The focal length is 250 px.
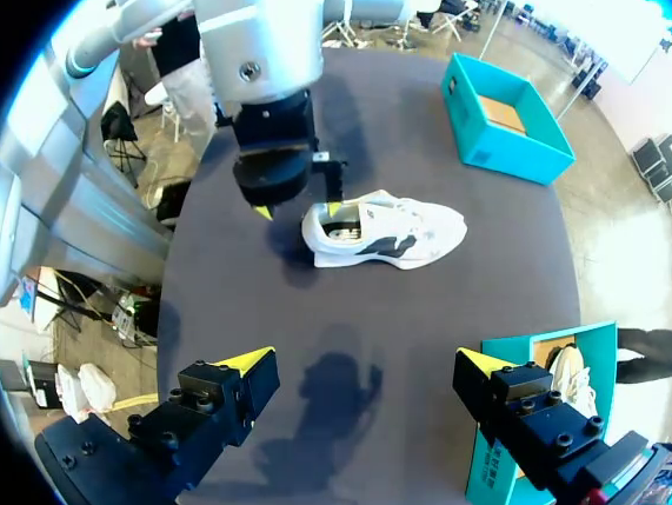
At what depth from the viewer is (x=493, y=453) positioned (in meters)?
0.25

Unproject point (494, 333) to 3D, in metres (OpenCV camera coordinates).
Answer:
(0.300, 0.155, 0.384)

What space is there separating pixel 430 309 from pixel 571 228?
6.593 feet

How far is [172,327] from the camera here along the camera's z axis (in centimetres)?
40.4

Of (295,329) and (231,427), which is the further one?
(295,329)

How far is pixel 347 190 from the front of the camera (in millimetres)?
488

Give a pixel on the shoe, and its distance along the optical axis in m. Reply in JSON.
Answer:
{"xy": [386, 232], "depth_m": 0.359}

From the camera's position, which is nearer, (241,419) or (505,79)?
(241,419)

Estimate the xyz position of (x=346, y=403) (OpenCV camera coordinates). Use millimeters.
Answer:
(11, 250, 359)

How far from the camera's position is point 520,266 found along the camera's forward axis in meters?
0.43

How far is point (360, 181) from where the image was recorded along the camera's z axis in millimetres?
495

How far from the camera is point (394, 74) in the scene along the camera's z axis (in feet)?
2.12

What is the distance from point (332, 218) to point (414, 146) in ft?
0.98

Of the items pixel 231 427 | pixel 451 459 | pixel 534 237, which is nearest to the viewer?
pixel 231 427

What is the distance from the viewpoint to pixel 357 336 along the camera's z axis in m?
0.40

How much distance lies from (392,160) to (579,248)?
2.00 meters

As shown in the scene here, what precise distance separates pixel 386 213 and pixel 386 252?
0.07 meters

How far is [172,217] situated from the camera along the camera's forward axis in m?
0.96
